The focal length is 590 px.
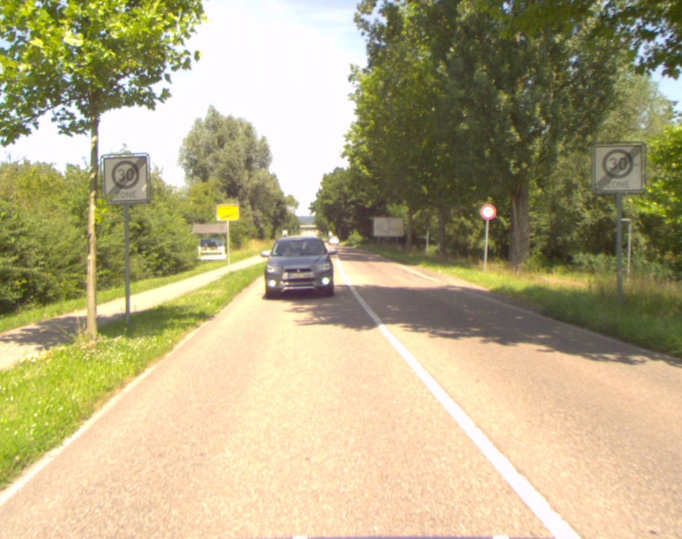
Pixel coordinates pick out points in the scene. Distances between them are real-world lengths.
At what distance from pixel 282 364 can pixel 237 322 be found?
14.1 ft

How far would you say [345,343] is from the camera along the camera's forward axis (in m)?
9.22

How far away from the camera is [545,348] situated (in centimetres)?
881

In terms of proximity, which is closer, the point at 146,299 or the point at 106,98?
the point at 106,98

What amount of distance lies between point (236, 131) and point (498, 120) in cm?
5491

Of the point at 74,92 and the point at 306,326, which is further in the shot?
the point at 306,326

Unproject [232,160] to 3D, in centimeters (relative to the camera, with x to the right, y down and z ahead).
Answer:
(-1457, -1415, 7564)

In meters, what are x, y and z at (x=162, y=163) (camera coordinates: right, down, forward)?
(-12.29, -7.19, 39.12)

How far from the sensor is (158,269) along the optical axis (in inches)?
1085

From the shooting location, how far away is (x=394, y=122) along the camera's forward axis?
45499mm

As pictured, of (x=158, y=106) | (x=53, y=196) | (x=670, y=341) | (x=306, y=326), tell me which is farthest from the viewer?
(x=53, y=196)

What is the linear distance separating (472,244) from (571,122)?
41.9 metres

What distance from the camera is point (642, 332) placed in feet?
29.6

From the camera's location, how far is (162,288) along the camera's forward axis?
2194 cm

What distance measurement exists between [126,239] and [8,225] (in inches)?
267

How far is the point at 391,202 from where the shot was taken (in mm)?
74818

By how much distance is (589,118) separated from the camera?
30.9 m

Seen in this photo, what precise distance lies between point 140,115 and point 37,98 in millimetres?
1384

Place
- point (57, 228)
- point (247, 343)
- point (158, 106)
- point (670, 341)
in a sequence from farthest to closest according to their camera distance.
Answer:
point (57, 228)
point (247, 343)
point (158, 106)
point (670, 341)

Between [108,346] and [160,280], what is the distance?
1637 centimetres

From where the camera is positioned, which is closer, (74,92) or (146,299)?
(74,92)

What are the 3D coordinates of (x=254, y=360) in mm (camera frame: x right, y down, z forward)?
(-1247, 1245, 8252)

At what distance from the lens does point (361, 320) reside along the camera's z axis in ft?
37.7
